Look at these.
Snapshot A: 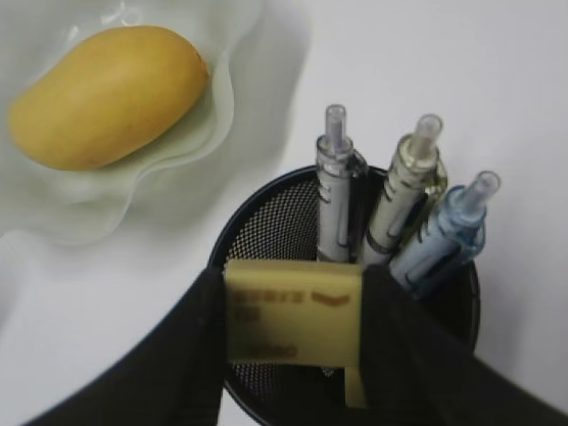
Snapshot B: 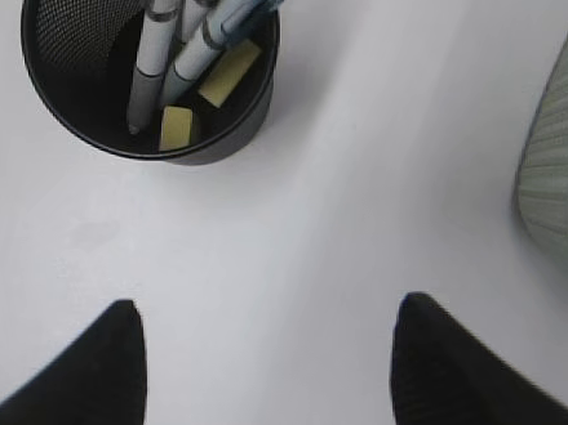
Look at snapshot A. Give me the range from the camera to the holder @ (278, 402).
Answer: around 6.1 inches
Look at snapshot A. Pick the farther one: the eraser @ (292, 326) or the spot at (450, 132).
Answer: the spot at (450, 132)
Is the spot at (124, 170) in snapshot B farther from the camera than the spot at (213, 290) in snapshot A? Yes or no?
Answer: yes
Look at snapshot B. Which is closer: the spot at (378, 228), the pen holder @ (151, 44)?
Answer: the pen holder @ (151, 44)
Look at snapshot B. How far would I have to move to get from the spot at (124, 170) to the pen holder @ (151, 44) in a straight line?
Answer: around 3.2 inches
